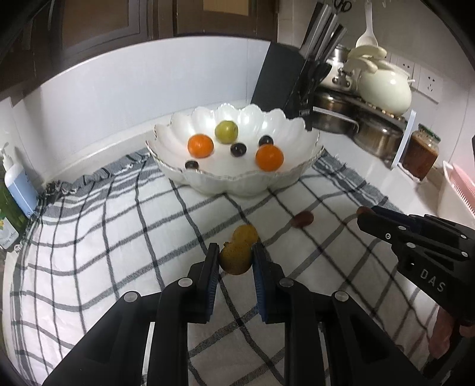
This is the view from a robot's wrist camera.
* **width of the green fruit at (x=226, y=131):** 1.8 in
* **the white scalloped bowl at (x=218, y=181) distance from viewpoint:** 7.8 in
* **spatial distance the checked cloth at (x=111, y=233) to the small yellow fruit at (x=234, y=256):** 7.9 in
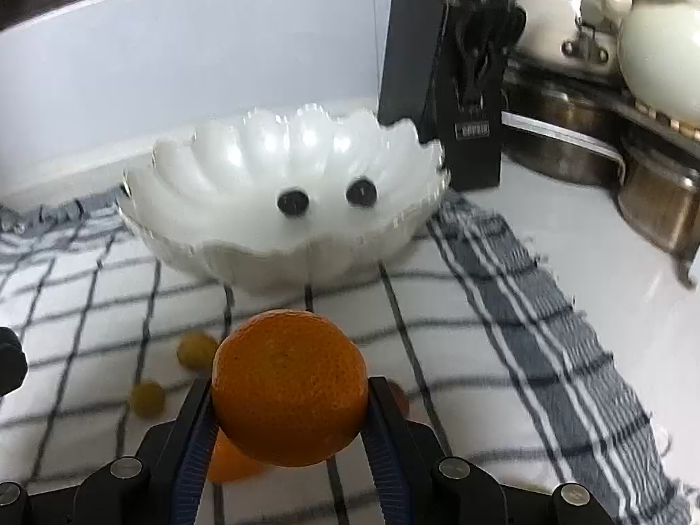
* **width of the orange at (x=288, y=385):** 1.6 in
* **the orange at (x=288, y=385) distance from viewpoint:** 4.1 in
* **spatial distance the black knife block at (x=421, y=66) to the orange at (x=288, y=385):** 14.2 in
